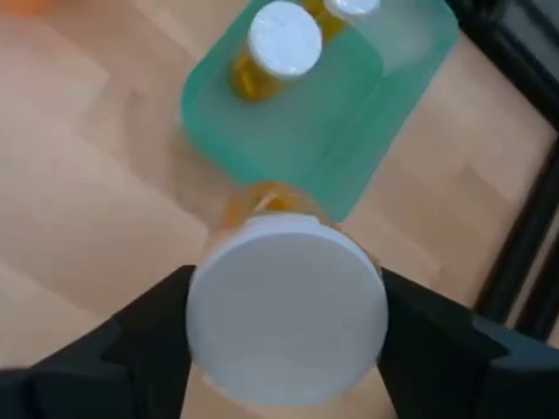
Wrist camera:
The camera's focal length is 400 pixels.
the white cap z-depth: 9 cm
object width the white cap: 4 cm
